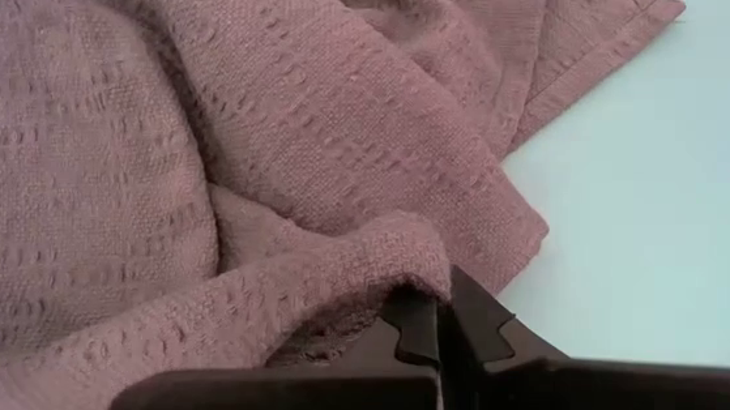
> In this image, is point (709,357) over 0.12 m away from the camera? Answer yes or no.
yes
> what depth is point (423,396) at
In meters, please.
0.035 m
> Point (714,31) closer than point (705,299)? Answer yes or no.
no
> How distant is point (423,396) from point (705,299) in meters?
0.248 m
> Camera-to-point (602,34) range in meters?
0.239 m
